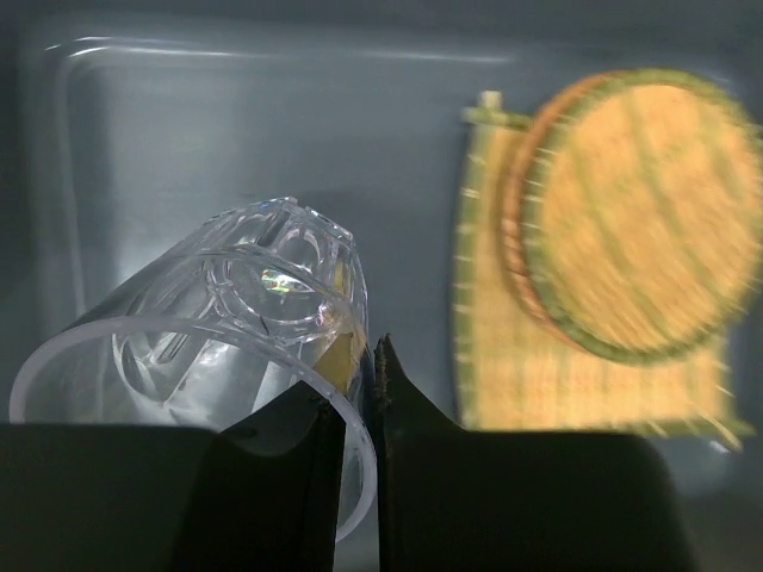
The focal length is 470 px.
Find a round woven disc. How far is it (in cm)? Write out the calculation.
Position in the image: (632, 193)
Edges: (633, 70), (633, 361)
Span in pixels = 361 - 70 = 291 px
Physical span ~ 17.5 cm
Depth = focal length * physical span / span in pixels = 470 * 17.5 / 291 = 28.3 cm
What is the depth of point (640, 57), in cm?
31.2
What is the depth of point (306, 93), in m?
0.264
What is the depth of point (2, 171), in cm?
20.3
